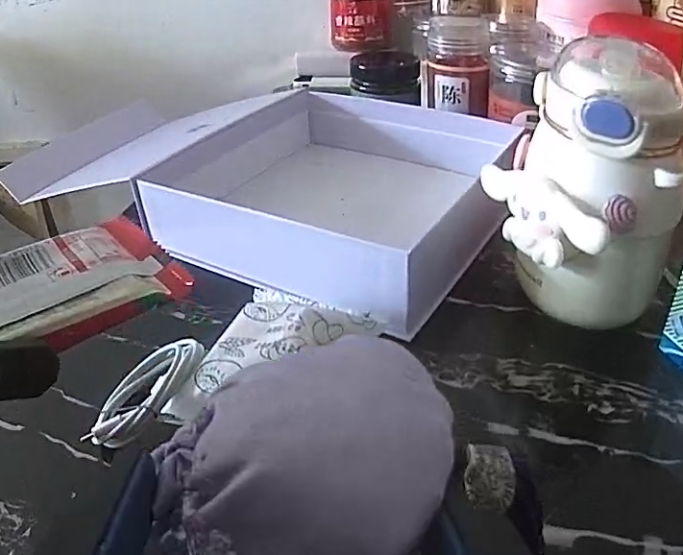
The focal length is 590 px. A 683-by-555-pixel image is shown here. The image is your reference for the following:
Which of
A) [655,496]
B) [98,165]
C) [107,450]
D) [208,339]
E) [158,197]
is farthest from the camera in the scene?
[98,165]

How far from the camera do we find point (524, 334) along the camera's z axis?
350 mm

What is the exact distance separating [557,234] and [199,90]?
0.660m

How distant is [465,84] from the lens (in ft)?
1.697

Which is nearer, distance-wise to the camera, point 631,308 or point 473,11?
point 631,308

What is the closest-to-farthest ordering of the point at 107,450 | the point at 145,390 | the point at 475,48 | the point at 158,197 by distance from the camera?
the point at 107,450 → the point at 145,390 → the point at 158,197 → the point at 475,48

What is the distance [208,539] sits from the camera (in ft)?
0.316

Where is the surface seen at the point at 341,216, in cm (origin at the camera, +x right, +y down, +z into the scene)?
(0.0, -4.8, 46.6)

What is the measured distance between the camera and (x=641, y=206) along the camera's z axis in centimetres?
28.2

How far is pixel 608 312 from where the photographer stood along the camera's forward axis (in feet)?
1.073

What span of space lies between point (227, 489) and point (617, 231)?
257mm

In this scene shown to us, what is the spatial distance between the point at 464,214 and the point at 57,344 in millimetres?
277

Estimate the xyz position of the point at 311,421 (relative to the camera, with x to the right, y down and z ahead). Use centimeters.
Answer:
(-0.5, 2.6, 10.6)

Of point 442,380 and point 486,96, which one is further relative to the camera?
point 486,96

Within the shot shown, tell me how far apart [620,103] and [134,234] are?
9.08 inches

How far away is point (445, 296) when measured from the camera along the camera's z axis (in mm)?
384

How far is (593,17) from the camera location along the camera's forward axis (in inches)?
17.66

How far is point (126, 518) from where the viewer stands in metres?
0.088

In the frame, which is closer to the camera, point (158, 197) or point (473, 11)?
point (158, 197)

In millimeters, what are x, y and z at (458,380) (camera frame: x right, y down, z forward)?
(66, 57, 321)

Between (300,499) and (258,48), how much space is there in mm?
757

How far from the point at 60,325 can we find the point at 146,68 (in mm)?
762

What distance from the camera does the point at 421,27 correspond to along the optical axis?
0.624 meters
